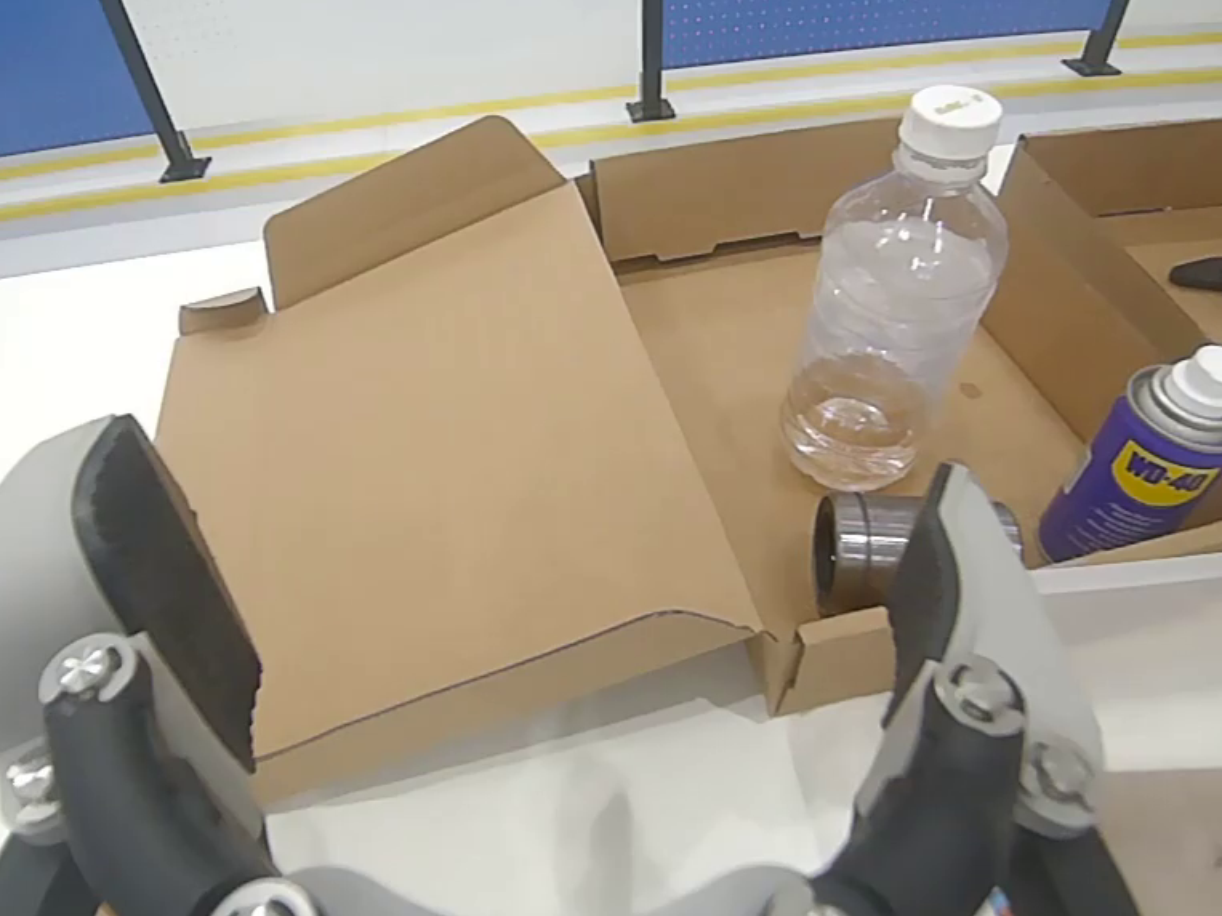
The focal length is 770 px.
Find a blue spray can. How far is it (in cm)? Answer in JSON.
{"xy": [1179, 420], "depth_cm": 26.3}
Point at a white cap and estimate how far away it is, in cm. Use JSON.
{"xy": [952, 120], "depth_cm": 24.6}
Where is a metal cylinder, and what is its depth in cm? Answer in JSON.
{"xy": [859, 532], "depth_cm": 29.7}
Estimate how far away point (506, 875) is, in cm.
27.3
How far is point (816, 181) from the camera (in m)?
0.481
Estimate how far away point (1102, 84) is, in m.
2.189
